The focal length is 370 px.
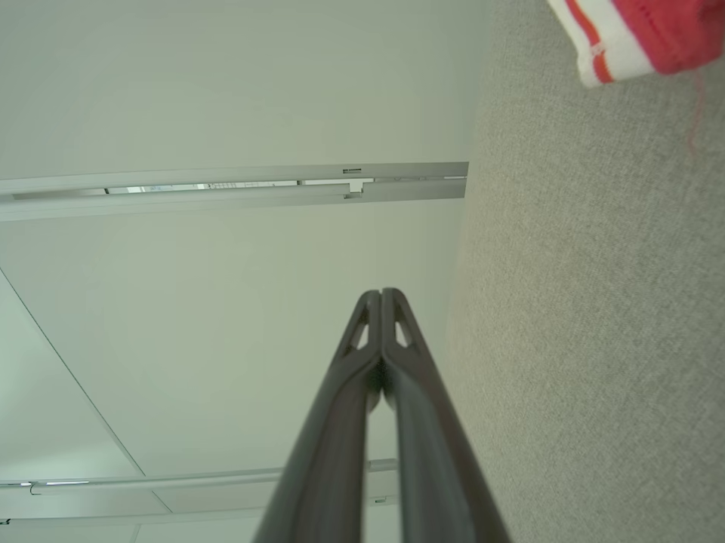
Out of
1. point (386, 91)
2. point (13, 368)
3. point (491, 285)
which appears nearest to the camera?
point (491, 285)

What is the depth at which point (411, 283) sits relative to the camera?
73.5 cm

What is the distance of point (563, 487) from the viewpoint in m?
0.22

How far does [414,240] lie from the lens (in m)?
0.68

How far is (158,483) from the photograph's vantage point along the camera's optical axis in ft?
3.53

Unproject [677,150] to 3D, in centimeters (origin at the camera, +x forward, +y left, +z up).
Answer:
(13.6, -12.0, 4.6)

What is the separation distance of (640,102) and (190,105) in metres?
0.58

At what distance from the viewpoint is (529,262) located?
249 millimetres

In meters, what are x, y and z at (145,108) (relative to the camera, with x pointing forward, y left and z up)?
(0.557, 0.330, 0.247)

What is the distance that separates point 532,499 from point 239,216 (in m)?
0.58

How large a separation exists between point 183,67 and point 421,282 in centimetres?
52.9

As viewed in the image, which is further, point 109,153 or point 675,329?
point 109,153

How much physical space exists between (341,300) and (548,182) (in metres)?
0.56

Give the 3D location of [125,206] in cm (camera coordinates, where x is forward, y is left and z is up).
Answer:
(62.6, 40.1, 11.1)

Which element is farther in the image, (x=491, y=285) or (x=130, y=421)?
(x=130, y=421)

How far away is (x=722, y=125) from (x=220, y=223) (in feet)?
2.15

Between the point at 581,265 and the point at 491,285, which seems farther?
the point at 491,285

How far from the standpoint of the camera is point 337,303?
75.0cm

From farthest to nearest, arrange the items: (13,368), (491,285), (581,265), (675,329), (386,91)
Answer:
(13,368) → (386,91) → (491,285) → (581,265) → (675,329)

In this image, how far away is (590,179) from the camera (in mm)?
186

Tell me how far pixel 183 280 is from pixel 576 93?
27.67 inches

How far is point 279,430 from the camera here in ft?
3.15

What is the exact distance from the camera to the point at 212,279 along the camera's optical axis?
715 mm
